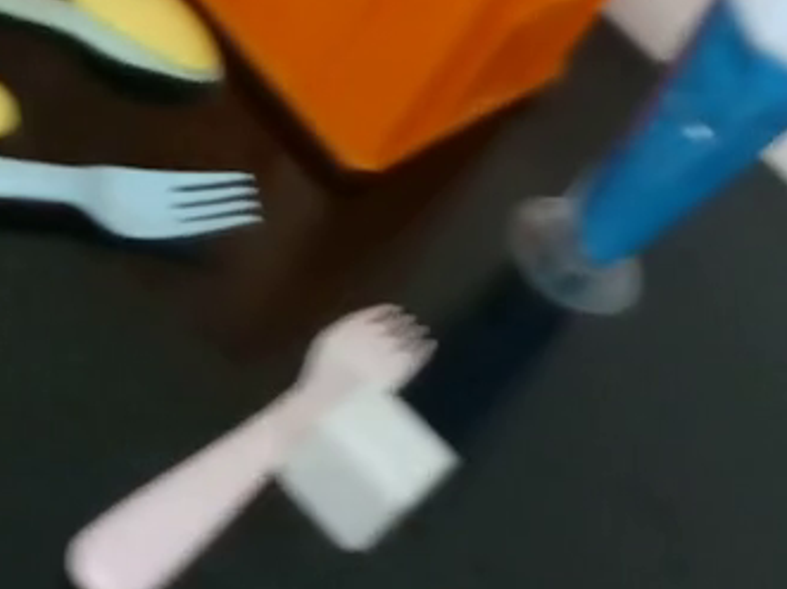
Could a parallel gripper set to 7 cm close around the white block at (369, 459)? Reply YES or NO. YES
